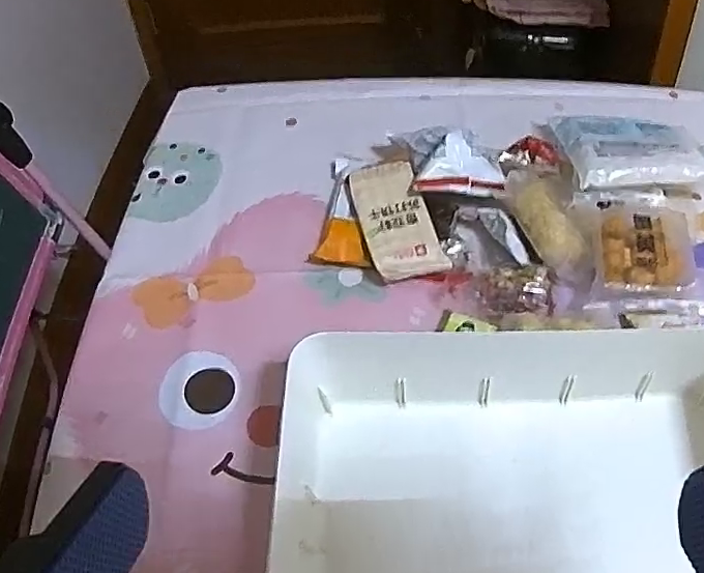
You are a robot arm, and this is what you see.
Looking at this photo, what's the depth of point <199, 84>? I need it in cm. 182.5 centimeters
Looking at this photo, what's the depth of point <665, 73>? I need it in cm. 99.5 centimeters
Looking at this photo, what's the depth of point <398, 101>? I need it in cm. 66.9 centimeters
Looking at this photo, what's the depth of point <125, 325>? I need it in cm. 52.1 centimeters
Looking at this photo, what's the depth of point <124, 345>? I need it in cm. 50.9 centimeters
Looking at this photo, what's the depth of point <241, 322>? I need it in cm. 51.2 centimeters
